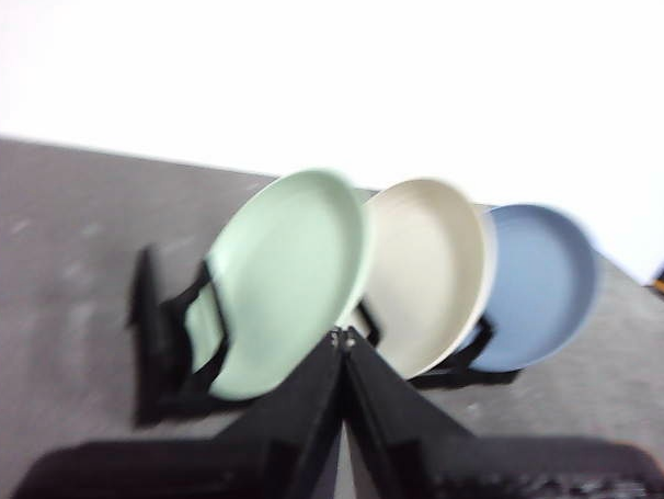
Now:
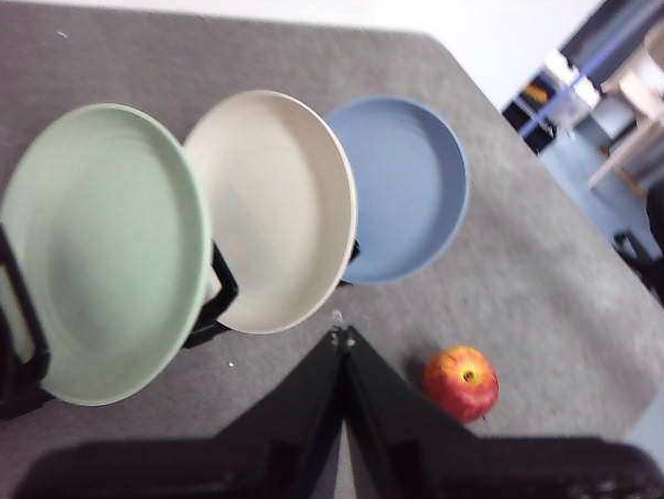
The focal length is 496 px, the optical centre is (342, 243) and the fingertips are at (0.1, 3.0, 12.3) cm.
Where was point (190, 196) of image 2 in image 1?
[357, 228]
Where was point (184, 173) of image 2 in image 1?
[354, 210]
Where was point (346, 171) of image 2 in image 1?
[481, 235]
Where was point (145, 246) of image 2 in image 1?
[311, 280]
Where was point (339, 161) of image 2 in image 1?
[475, 228]
